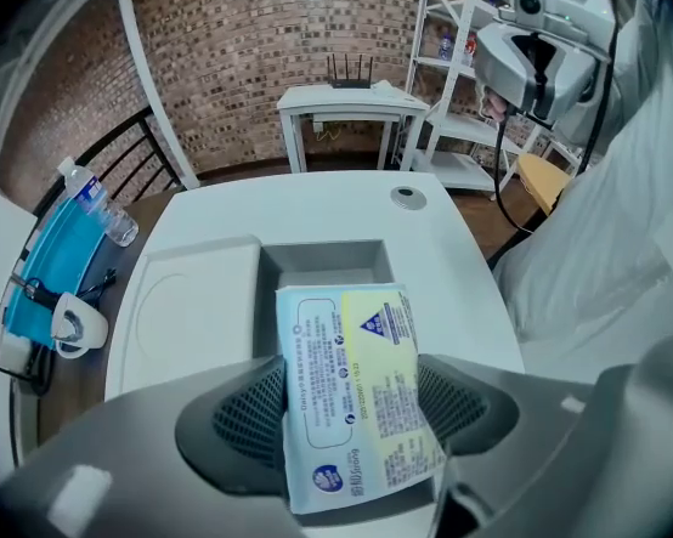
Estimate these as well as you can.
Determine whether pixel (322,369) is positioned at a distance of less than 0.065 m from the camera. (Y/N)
N.
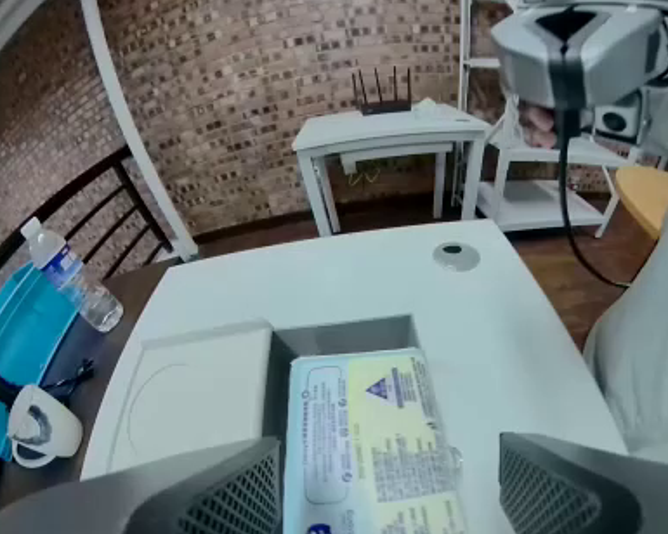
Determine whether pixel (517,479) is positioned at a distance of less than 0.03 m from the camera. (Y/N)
N.
